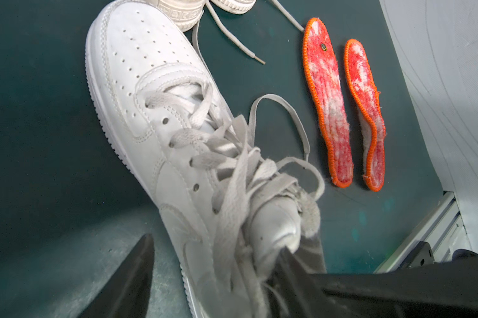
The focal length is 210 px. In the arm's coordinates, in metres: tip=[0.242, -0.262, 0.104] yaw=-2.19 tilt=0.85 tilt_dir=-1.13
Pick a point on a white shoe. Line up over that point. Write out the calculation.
White shoe: pixel (237, 211)
Spot straight below the gripper: (211, 250)
Offset right in the picture ≈ 0.003 m
Offset up in the picture ≈ 0.016 m
Picture right, in the arm's axes = (cos(yaw), sin(yaw)) = (cos(-2.19), sin(-2.19)) = (-0.580, -0.814)
Picture up, in the arm's axes = (-sin(yaw), cos(yaw)) = (0.814, -0.580)
Move = offset right · picture right + offset up · picture up = 0.003 · (-0.580, -0.814) + 0.016 · (0.814, -0.580) = (0.011, -0.012) m
Goal = tip + move = (0.242, -0.262) + (0.011, -0.012) = (0.253, -0.274) m
Length of the move = √(0.011² + (-0.012)²) = 0.016 m
Lined up already (within 0.02 m)? 0.016 < 0.02, so yes
